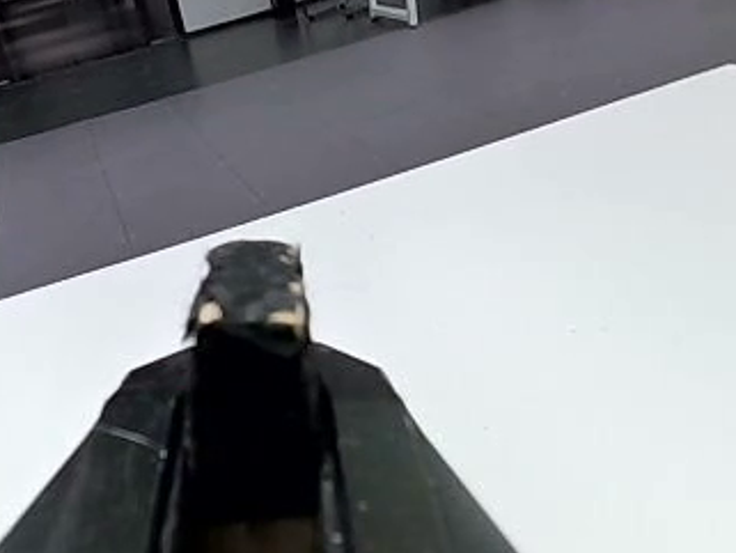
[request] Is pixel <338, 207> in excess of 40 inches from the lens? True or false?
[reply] false
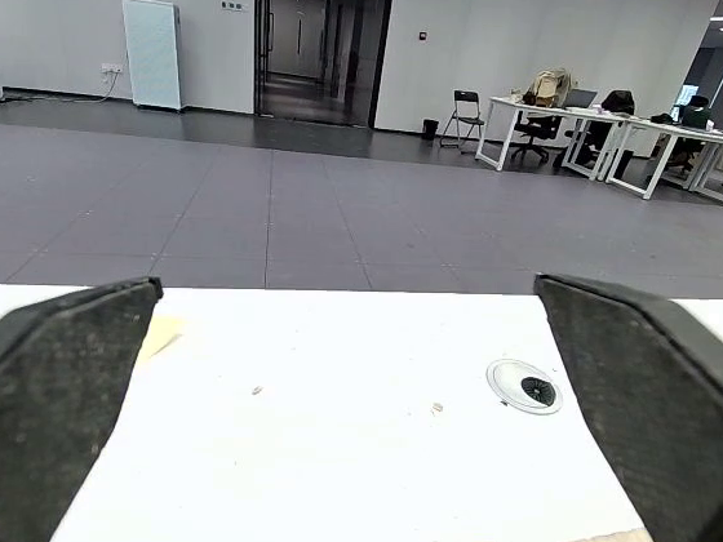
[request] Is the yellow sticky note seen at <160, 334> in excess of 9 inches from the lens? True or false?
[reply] true
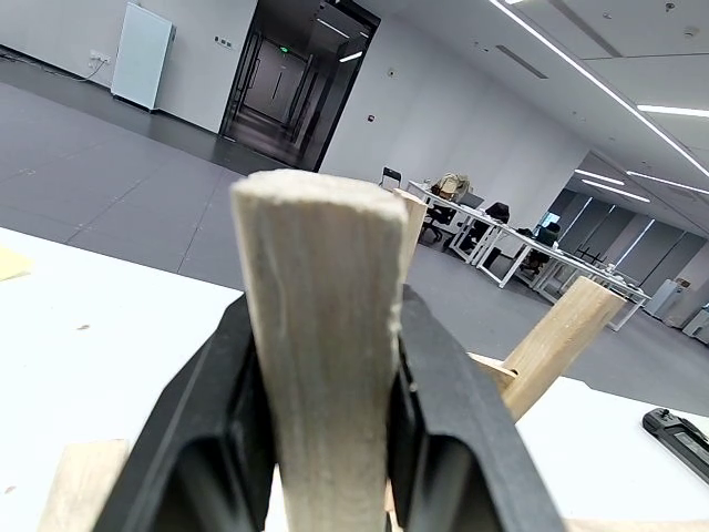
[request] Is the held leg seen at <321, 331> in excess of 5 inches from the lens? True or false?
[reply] false
